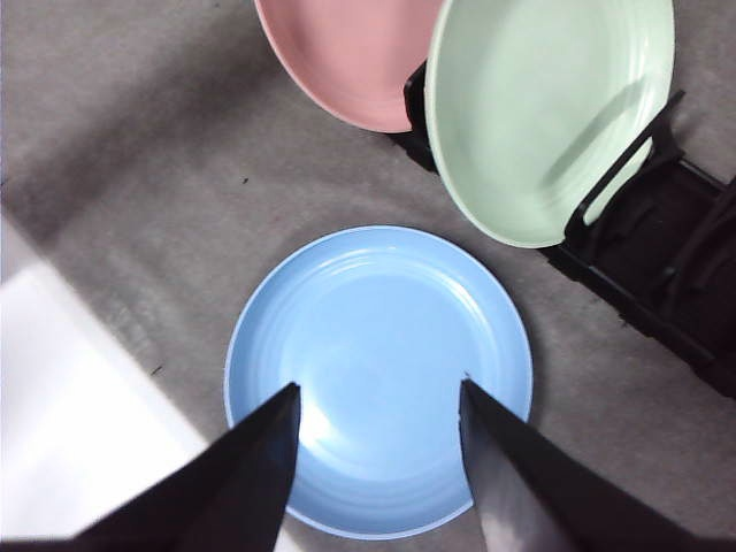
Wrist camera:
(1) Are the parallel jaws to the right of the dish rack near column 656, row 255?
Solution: No.
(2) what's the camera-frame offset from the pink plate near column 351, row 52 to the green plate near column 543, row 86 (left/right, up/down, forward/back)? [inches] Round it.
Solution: Right 5 inches, down 1 inch and back 1 inch.
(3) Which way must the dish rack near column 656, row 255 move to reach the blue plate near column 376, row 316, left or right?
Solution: Left.
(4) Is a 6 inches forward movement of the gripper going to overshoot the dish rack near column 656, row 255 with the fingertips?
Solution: No.
